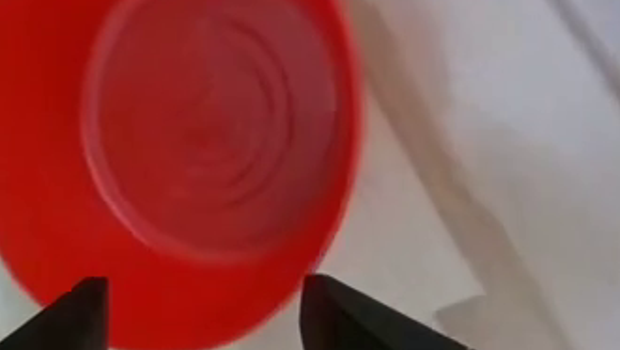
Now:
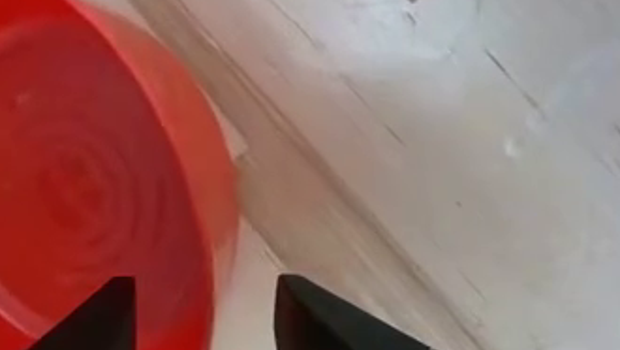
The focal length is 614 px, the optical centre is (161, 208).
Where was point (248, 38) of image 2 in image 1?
[506, 200]
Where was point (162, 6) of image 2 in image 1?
[425, 151]
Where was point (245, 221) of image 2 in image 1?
out of view
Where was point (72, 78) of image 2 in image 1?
[320, 191]
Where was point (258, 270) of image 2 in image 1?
out of view
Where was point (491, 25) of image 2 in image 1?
out of view
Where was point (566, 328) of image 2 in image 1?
out of view
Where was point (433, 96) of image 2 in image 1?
out of view
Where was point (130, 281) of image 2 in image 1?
on the gripper
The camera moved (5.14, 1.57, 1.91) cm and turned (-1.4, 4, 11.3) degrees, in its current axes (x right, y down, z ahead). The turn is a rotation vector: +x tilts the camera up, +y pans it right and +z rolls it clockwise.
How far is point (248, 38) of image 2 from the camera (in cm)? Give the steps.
In image 1: (506, 200)
Lens distortion: small
Corrected for the turn = (506, 200) rotated by (1.4, -4, -11.3) degrees = (443, 125)
Disparity in x = 443 − 248 = 195 px
Pixels from centre = 443 − 161 = 282 px
Depth = (focal length × move right − pixels from centre × move ahead) ÷ disparity = (614 × 5.14 − 282 × 1.91) ÷ 195 = (3155.96 − 538.62) ÷ 195 = 2617.34 ÷ 195 = 13.4 cm
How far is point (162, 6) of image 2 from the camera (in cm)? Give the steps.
In image 1: (425, 151)
Lens distortion: small
Corrected for the turn = (425, 151) rotated by (1.4, -4, -11.3) degrees = (360, 92)
Disparity in x = 360 − 162 = 198 px
Pixels from centre = 360 − 161 = 199 px
Depth = (focal length × move right − pixels from centre × move ahead) ÷ disparity = (614 × 5.14 − 199 × 1.91) ÷ 198 = (3155.96 − 380.09) ÷ 198 = 2775.87 ÷ 198 = 14.0 cm
